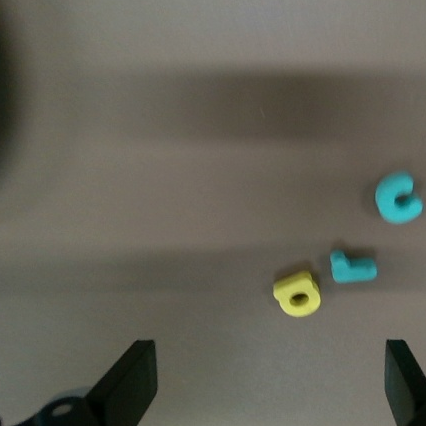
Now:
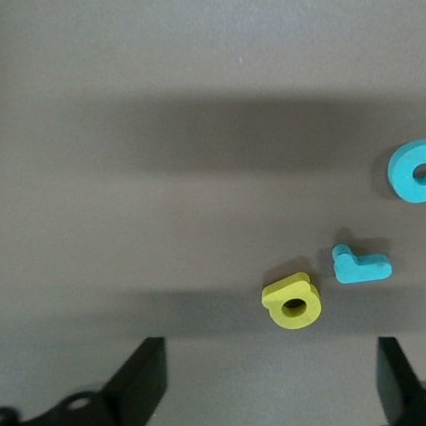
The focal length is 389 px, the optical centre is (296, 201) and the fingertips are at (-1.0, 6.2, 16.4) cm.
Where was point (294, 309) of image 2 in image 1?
[299, 301]
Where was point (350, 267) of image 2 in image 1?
[344, 269]
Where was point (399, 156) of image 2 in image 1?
[385, 183]
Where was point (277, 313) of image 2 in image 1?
[285, 303]
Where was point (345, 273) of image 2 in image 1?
[340, 274]
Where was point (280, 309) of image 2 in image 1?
[288, 300]
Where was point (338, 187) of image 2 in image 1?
[336, 206]
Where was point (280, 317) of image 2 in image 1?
[287, 306]
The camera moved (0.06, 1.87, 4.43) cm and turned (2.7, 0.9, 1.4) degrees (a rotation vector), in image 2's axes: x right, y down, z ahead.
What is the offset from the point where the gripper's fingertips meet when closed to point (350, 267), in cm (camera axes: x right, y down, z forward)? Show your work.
Same point in image 1: (344, 269)
Lens distortion: small
Without the rotation = (344, 269) rotated by (-2.7, -0.9, -1.4) degrees = (340, 287)
Parallax in y = 287 - 267 = 20 px
Pixels from centre = 287 - 201 = 86 px
Depth = (focal length * move down - pixels from centre * move ahead) / parallax = (389 * 1.87 - 86 * 4.43) / 20 = (727.43 - 380.98) / 20 = 346.45 / 20 = 17.3 cm
Right of the camera = (x - centre x) * depth / focal length = (350 - 296) * 17.3 / 389 = 2.4 cm
Down from the camera = (y - centre y) * depth / focal length = (267 - 201) * 17.3 / 389 = 2.9 cm
From the fingertips = (right, down, depth) - fingertips = (2.4, 2.9, 17.3) - (-1.0, 6.2, 16.4) = (3.4, -3.3, 0.9) cm
Between the fingers? no
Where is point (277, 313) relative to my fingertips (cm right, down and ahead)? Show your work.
Same point in image 1: (285, 303)
Lens distortion: small
Without the rotation = (285, 303) rotated by (-2.7, -0.9, -1.4) degrees = (281, 323)
Parallax in y = 323 - 313 = 10 px
Pixels from centre = 323 - 201 = 122 px
Depth = (focal length * move down - pixels from centre * move ahead) / parallax = (389 * 1.87 - 122 * 4.43) / 10 = (727.43 - 540.46) / 10 = 186.97 / 10 = 18.7 cm
Right of the camera = (x - centre x) * depth / focal length = (277 - 296) * 18.7 / 389 = -0.9 cm
Down from the camera = (y - centre y) * depth / focal length = (313 - 201) * 18.7 / 389 = 5.4 cm
From the fingertips = (right, down, depth) - fingertips = (-0.9, 5.4, 18.7) - (-1.0, 6.2, 16.4) = (0.1, -0.8, 2.3) cm
Between the fingers? no
